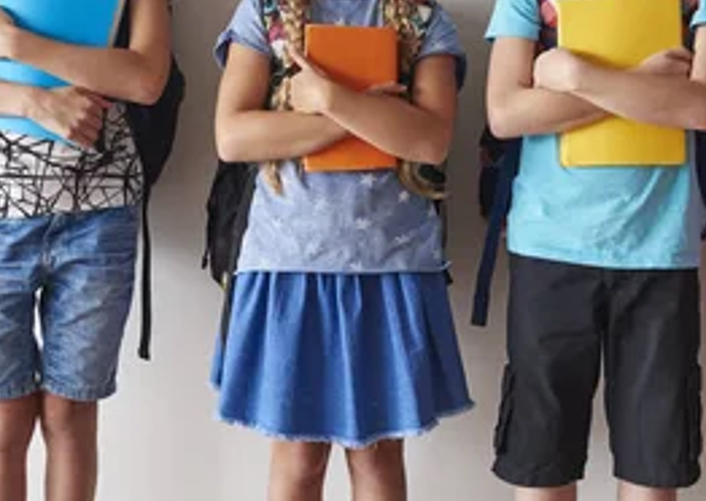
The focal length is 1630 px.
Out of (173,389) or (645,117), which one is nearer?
(645,117)

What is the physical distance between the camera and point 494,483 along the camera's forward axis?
262cm

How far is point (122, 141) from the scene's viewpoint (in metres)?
2.40

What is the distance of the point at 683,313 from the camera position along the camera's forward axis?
7.52 feet

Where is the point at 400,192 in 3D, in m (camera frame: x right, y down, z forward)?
(0.07, -0.08, 2.32)

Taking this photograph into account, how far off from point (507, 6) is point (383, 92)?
224 mm

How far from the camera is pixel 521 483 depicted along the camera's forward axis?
2348mm

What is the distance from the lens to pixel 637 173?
2.27 meters

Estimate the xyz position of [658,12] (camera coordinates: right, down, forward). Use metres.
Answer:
(0.42, -0.33, 2.23)

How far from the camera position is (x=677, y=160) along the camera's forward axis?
7.40 ft

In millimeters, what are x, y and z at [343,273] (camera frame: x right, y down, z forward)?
(-13, 32, 2309)

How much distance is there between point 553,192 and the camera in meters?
2.30

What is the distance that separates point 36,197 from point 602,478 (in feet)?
3.26

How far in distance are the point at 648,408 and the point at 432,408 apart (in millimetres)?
308

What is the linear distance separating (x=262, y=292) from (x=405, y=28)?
430 millimetres

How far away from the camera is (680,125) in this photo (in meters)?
2.20

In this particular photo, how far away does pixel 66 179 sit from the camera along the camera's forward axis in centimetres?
236

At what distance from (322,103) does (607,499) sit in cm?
85

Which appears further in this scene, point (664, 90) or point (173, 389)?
point (173, 389)

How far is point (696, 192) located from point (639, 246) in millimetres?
130
